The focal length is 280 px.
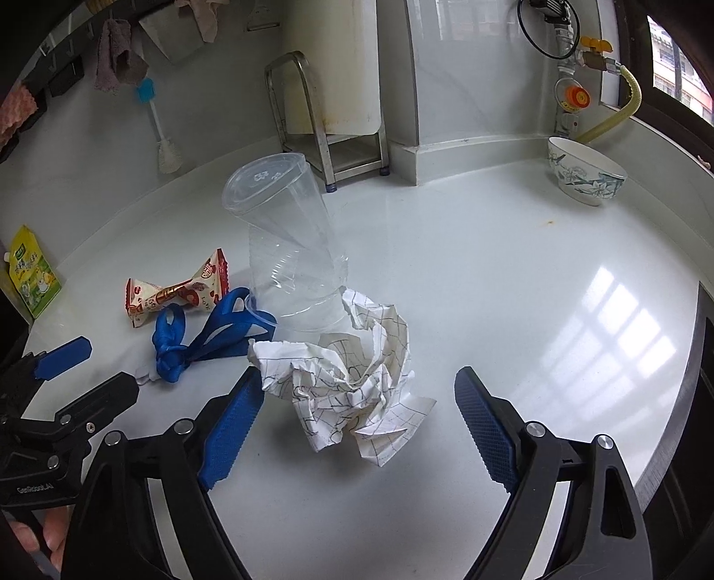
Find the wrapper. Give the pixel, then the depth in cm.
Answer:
(176, 292), 17.2 cm

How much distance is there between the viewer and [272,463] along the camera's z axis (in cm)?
11.7

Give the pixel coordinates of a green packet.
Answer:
[31, 272]

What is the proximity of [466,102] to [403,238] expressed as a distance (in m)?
0.203

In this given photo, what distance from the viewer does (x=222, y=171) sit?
39.2cm

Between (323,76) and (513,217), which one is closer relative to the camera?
(323,76)

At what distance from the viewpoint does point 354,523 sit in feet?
0.311

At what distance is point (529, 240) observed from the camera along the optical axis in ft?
0.662

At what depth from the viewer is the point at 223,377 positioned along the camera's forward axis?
0.500 feet

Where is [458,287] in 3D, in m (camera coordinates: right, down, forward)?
(0.068, -0.011, 0.177)

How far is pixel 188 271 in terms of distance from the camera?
232 millimetres

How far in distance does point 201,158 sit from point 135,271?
232mm

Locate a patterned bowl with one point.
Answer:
(585, 176)

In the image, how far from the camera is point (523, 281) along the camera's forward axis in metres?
0.173

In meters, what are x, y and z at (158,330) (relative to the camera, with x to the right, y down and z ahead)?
(-0.141, 0.018, 0.155)

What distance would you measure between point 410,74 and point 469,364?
0.266 meters

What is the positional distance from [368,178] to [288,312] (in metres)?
0.207

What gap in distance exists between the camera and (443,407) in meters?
0.127

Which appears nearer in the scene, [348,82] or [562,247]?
[348,82]

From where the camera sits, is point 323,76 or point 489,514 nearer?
point 489,514

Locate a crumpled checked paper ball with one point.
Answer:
(353, 375)
